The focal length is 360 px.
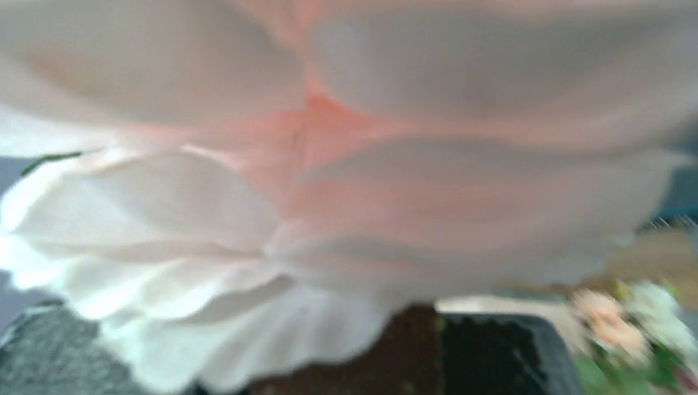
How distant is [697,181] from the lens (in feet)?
1.23

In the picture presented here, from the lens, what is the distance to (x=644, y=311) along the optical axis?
0.56 m

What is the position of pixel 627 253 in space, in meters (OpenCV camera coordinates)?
(0.523, 0.100, 0.657)

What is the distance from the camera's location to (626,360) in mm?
531

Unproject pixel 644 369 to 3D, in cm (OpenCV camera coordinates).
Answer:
(43.6, 25.0, 51.6)

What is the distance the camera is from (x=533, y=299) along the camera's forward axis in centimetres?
62.9

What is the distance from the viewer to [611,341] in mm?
528

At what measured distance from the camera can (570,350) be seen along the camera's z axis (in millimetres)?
579

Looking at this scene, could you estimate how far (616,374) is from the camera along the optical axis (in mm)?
528

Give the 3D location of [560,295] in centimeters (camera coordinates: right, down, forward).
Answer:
(37.8, 17.0, 62.8)

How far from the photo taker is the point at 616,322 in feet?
1.79

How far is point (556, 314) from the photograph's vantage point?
0.61 m
